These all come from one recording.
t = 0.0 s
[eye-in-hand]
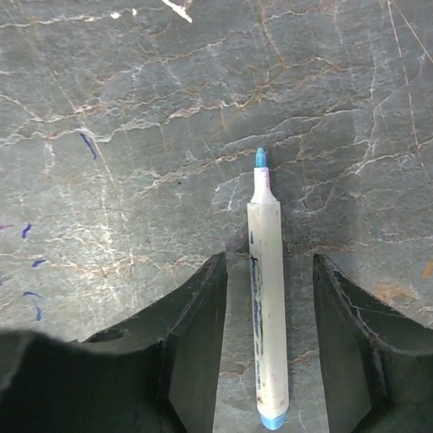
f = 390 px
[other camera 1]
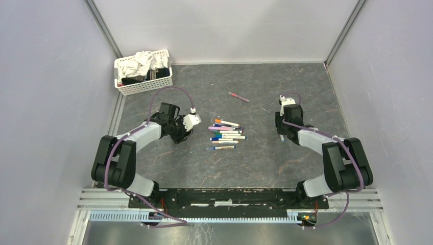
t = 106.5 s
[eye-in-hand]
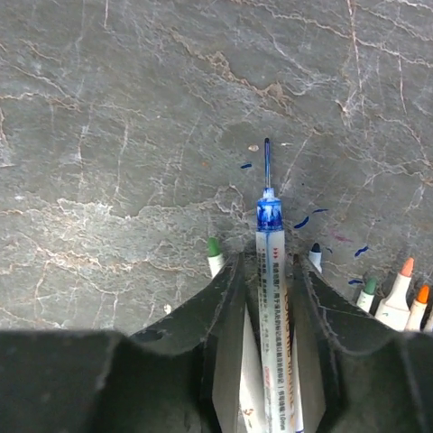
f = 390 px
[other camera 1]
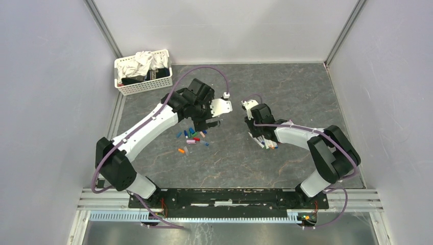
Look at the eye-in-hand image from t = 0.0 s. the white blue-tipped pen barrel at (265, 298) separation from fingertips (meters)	0.014
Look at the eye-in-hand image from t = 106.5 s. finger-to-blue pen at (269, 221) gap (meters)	0.016
